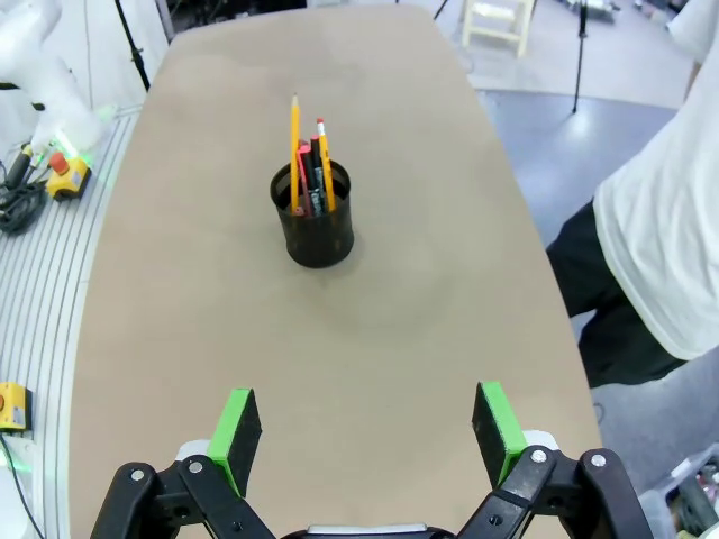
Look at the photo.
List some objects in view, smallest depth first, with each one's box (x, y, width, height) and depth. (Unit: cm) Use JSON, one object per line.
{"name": "black marker", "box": [302, 152, 22, 65], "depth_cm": 41.1}
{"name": "black marker", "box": [310, 135, 17, 73], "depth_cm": 41.1}
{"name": "yellow pencil", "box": [317, 118, 19, 94], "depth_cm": 41.4}
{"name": "black pen holder", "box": [271, 162, 83, 106], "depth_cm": 42.7}
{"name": "gray plastic bin", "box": [639, 444, 80, 95], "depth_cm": 90.9}

